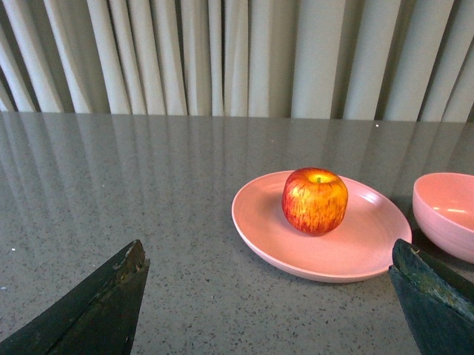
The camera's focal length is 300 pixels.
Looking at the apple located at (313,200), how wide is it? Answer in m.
I'd estimate 0.068 m.
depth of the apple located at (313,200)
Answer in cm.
The apple located at (313,200) sits about 30.1 cm away.
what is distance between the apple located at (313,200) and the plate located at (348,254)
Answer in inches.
2.8 in
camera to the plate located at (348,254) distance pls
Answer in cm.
Around 30.9 cm.
